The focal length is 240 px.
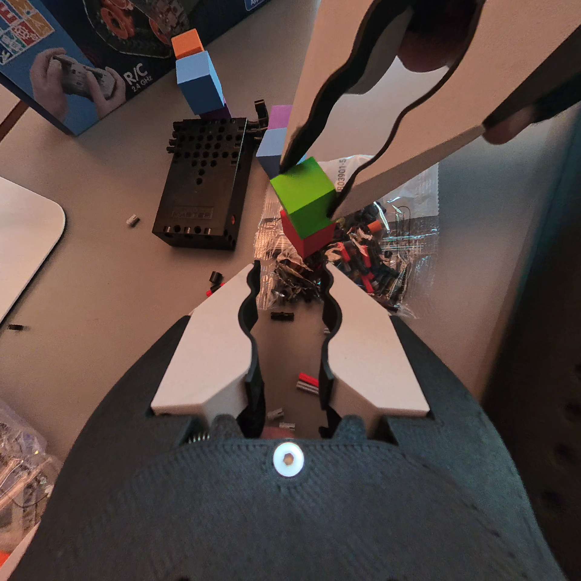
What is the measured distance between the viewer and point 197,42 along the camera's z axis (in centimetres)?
22.2

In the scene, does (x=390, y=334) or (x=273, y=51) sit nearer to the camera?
(x=390, y=334)

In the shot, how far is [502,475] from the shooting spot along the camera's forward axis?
1.98 inches

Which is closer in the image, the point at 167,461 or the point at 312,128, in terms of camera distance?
the point at 167,461

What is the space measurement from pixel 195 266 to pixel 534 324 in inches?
8.89

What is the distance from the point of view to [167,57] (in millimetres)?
243

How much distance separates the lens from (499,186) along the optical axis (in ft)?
0.58

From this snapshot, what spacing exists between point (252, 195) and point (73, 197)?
17.7 cm

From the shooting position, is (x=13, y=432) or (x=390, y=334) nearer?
(x=390, y=334)

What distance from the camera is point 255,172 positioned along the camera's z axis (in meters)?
0.21

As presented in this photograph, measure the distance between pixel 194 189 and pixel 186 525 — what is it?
19.2 centimetres

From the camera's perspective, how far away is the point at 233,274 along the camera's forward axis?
7.46 inches

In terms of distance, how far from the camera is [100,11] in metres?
0.19

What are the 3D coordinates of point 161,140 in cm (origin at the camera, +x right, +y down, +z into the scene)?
(-12.4, -14.3, 23.3)

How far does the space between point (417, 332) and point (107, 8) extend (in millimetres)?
342

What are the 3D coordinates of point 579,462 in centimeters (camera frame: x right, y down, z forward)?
(13.9, 8.3, 11.7)

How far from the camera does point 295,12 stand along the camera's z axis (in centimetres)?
25.1

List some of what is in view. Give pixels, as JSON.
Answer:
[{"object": "red cube", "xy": [309, 240]}]
